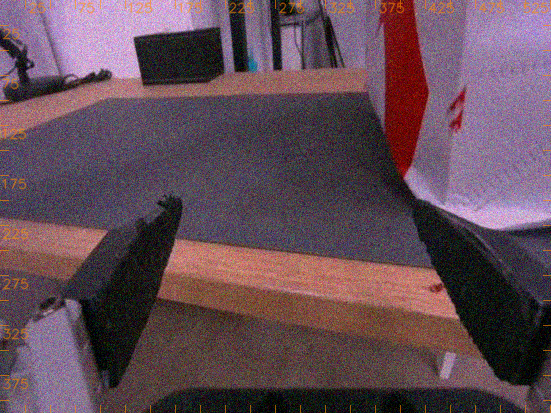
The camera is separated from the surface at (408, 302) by 18.6 cm.
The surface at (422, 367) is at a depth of 98.6 cm.
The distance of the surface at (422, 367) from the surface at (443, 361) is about 7.3 cm.
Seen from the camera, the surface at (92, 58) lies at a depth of 94.7 cm.
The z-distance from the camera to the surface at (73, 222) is 27.4 cm.
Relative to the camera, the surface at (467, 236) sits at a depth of 9.2 cm.
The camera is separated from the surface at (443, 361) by 95.1 cm.
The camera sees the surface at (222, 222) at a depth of 25.6 cm.
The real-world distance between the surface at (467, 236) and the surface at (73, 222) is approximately 32.1 cm.
